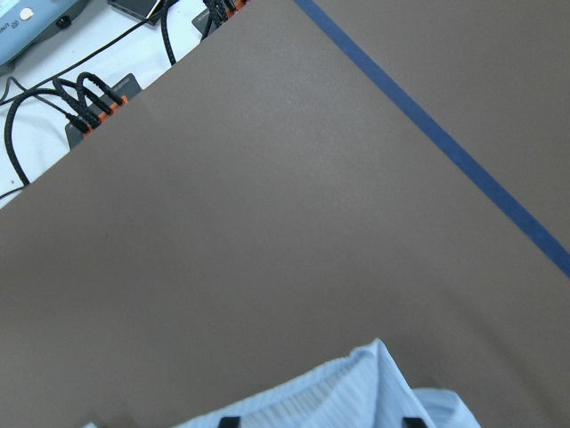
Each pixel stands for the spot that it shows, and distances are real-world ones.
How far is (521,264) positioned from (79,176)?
299 mm

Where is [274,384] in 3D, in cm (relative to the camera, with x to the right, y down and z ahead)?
(-0.7, 10.0, 23.9)

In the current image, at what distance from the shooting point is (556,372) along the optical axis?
20.9 cm

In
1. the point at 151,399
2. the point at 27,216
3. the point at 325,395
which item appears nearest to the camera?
the point at 325,395

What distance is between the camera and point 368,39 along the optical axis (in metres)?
0.280

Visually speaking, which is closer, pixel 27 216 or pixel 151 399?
pixel 151 399

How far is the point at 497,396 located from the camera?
0.213 meters

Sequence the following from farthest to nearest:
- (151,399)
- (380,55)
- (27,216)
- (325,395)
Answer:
(27,216)
(380,55)
(151,399)
(325,395)

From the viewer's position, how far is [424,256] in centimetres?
23.8

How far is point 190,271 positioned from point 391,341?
0.132 meters

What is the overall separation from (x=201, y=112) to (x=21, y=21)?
0.302 metres

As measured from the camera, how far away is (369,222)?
0.820ft

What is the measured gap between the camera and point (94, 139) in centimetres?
31.2

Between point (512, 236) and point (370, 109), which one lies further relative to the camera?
point (370, 109)

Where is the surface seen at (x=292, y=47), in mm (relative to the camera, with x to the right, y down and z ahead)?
(5, -117, 293)

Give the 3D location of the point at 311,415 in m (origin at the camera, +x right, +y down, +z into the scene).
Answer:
(0.013, 0.104, 0.211)

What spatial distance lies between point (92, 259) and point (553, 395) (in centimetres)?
28.8

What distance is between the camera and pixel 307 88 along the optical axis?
282 mm

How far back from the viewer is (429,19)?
0.899 ft

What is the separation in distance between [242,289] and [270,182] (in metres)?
0.071

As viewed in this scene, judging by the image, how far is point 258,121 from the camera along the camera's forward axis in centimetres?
28.4

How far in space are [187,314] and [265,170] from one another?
0.346ft

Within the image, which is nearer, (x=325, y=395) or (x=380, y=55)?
(x=325, y=395)
